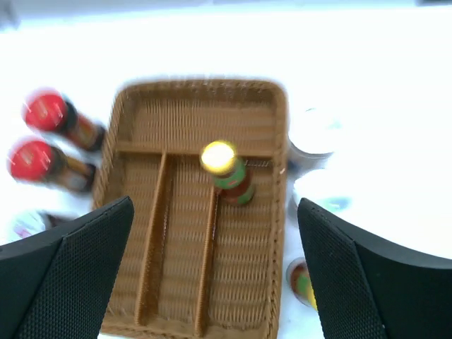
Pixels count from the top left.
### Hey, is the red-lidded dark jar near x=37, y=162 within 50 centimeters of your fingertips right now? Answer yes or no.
Yes.

